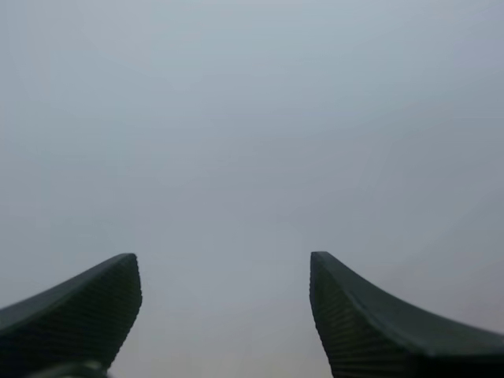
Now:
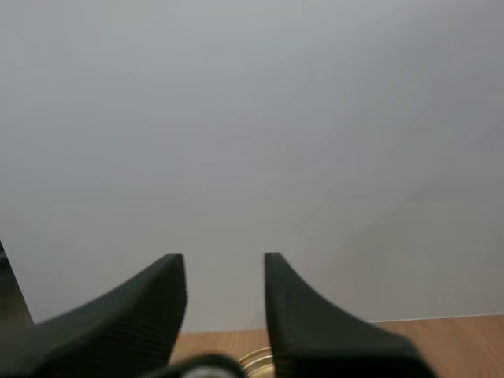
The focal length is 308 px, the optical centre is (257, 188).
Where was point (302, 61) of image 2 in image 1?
[282, 142]
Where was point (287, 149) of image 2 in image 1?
[264, 234]
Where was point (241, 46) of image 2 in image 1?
[207, 124]
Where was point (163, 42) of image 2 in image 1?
[105, 119]
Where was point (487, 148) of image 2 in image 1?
[474, 226]
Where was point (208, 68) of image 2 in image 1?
[166, 150]
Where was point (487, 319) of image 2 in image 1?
out of view
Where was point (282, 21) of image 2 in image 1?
[258, 96]
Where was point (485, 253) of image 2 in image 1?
[463, 319]
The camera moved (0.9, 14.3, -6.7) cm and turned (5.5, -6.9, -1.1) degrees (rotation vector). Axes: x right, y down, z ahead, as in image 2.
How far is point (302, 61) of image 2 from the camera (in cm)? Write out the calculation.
Same point in image 1: (282, 142)
Lens distortion: small
With the camera's turn undone = (282, 142) rotated by (-5.5, 6.9, 1.1) degrees = (320, 172)
Parallax in y = 172 - 61 = 111 px
Pixels from centre = 172 - 188 = -16 px
Depth = (focal length * move down - pixels from centre * move ahead) / parallax = (308 * 14.3 - (-16) * (-6.7)) / 111 = (4404.4 - 107.2) / 111 = 4297.2 / 111 = 38.7 cm
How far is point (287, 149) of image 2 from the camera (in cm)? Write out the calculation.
Same point in image 1: (264, 234)
Lens distortion: small
With the camera's turn undone = (264, 234) rotated by (-5.5, 6.9, 1.1) degrees = (301, 266)
Parallax in y = 266 - 149 = 117 px
Pixels from centre = 266 - 188 = 78 px
Depth = (focal length * move down - pixels from centre * move ahead) / parallax = (308 * 14.3 - 78 * (-6.7)) / 117 = (4404.4 - (-522.6)) / 117 = 4927 / 117 = 42.1 cm
